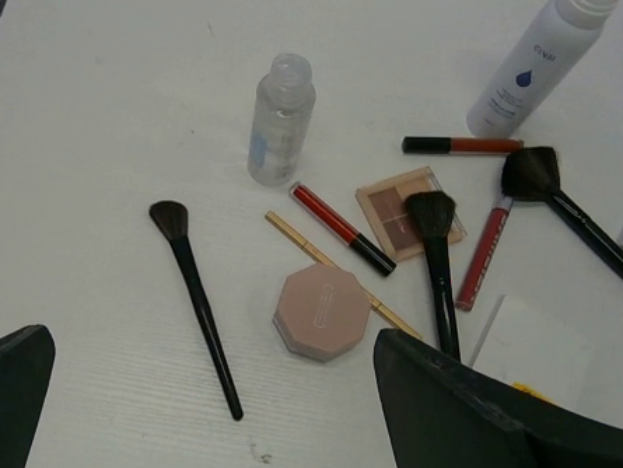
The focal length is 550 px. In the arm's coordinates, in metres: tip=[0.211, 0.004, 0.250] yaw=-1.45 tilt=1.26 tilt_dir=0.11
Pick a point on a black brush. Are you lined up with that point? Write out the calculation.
Black brush: pixel (198, 308)
Where the gripper would land if lowered straight down: (209, 432)
Error right in the image ≈ -0.010 m
Error up in the image ≈ 0.086 m
Image right, in the arm's axes = (cos(yaw), sin(yaw)) = (cos(-1.45), sin(-1.45)) = (0.121, -0.993)
Image up, in the arm's axes = (-sin(yaw), cos(yaw)) = (0.993, 0.121)
Move = error right × image right + error up × image up = -0.010 × (0.121, -0.993) + 0.086 × (0.993, 0.121) = (0.084, 0.020) m
Target = tip + move = (0.211, 0.004) + (0.084, 0.020) = (0.295, 0.024) m
Length of the move = √(0.084² + 0.020²) = 0.086 m
Lined up (within 0.02 m)? 0.086 ≥ 0.02, so no
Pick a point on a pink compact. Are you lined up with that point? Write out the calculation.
Pink compact: pixel (322, 311)
Where the gripper would land if lowered straight down: (209, 432)
Error right in the image ≈ 0.076 m
Error up in the image ≈ 0.079 m
Image right, in the arm's axes = (cos(yaw), sin(yaw)) = (cos(-1.45), sin(-1.45)) = (0.121, -0.993)
Image up, in the arm's axes = (-sin(yaw), cos(yaw)) = (0.993, 0.121)
Move = error right × image right + error up × image up = 0.076 × (0.121, -0.993) + 0.079 × (0.993, 0.121) = (0.088, -0.066) m
Target = tip + move = (0.211, 0.004) + (0.088, -0.066) = (0.299, -0.062) m
Length of the move = √(0.088² + (-0.066)²) = 0.110 m
Lined up (within 0.02 m)? 0.110 ≥ 0.02, so no
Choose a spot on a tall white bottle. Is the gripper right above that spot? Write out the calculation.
Tall white bottle: pixel (541, 53)
Where the gripper would land if lowered straight down: (209, 432)
Error right in the image ≈ 0.225 m
Error up in the image ≈ 0.248 m
Image right, in the arm's axes = (cos(yaw), sin(yaw)) = (cos(-1.45), sin(-1.45)) = (0.121, -0.993)
Image up, in the arm's axes = (-sin(yaw), cos(yaw)) = (0.993, 0.121)
Move = error right × image right + error up × image up = 0.225 × (0.121, -0.993) + 0.248 × (0.993, 0.121) = (0.273, -0.193) m
Target = tip + move = (0.211, 0.004) + (0.273, -0.193) = (0.484, -0.189) m
Length of the move = √(0.273² + (-0.193)²) = 0.334 m
Lined up (within 0.02 m)? 0.334 ≥ 0.02, so no
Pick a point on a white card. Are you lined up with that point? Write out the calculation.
White card: pixel (534, 351)
Where the gripper would land if lowered straight down: (209, 432)
Error right in the image ≈ 0.239 m
Error up in the image ≈ 0.061 m
Image right, in the arm's axes = (cos(yaw), sin(yaw)) = (cos(-1.45), sin(-1.45)) = (0.121, -0.993)
Image up, in the arm's axes = (-sin(yaw), cos(yaw)) = (0.993, 0.121)
Move = error right × image right + error up × image up = 0.239 × (0.121, -0.993) + 0.061 × (0.993, 0.121) = (0.089, -0.230) m
Target = tip + move = (0.211, 0.004) + (0.089, -0.230) = (0.300, -0.226) m
Length of the move = √(0.089² + (-0.230)²) = 0.247 m
Lined up (within 0.02 m)? 0.247 ≥ 0.02, so no
